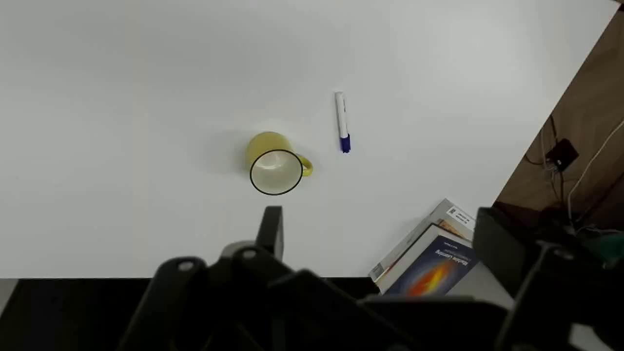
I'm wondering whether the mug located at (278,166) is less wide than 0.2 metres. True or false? True.
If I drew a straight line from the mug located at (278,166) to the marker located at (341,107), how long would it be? 0.170 metres.
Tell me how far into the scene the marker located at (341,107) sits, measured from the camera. 0.697 metres.
